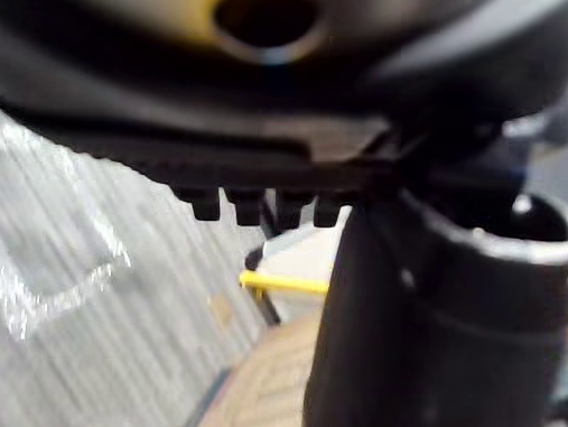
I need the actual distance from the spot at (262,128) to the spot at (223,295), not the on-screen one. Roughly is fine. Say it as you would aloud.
one thousand four hundred seventy millimetres
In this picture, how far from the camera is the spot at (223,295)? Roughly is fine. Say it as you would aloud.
one thousand four hundred forty-six millimetres
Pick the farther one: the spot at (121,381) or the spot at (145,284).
the spot at (145,284)
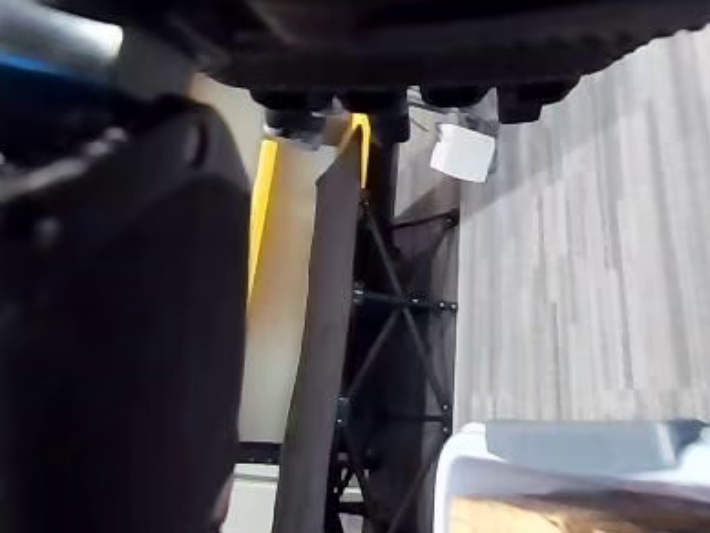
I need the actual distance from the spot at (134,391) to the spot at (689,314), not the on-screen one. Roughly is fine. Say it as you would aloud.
one thousand ninety-five millimetres
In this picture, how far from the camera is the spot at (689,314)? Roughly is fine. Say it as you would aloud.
nine hundred sixty-five millimetres
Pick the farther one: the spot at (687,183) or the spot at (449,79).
the spot at (687,183)
